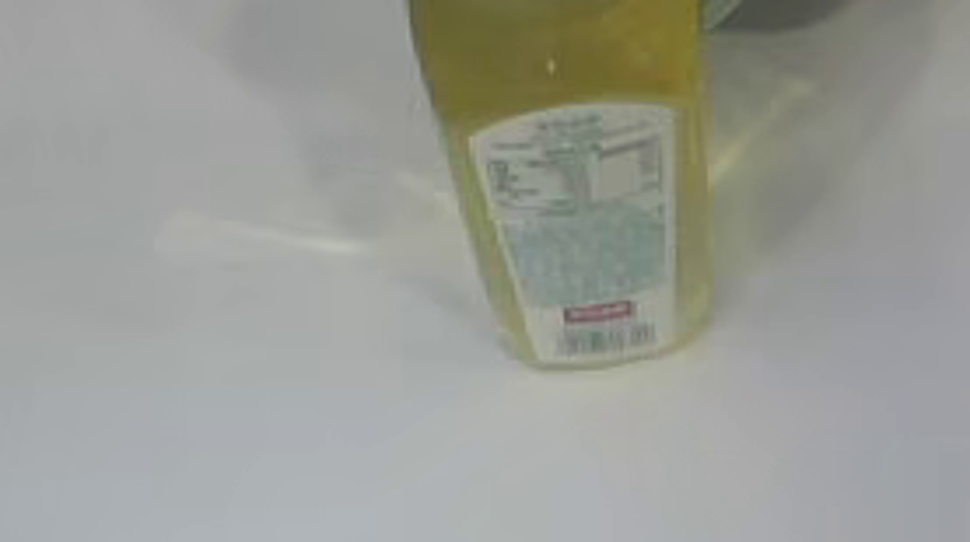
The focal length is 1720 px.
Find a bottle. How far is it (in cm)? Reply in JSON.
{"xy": [555, 50], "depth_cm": 33.5}
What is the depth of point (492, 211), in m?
0.38
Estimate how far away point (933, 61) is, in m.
0.49
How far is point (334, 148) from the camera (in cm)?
49.1
